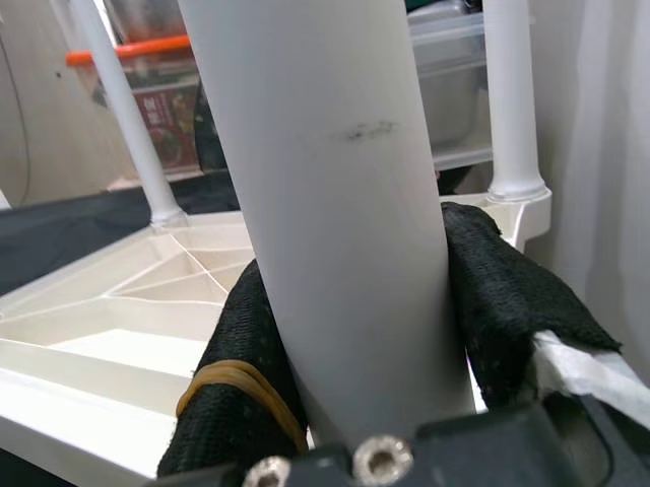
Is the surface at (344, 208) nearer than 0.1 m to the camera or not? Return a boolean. True
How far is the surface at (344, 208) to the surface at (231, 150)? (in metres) 0.021
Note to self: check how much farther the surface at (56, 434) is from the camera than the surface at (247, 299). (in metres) 0.161
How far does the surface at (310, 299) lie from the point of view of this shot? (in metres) 0.065
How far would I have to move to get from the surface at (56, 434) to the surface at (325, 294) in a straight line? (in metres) 0.253
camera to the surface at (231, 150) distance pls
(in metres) 0.066
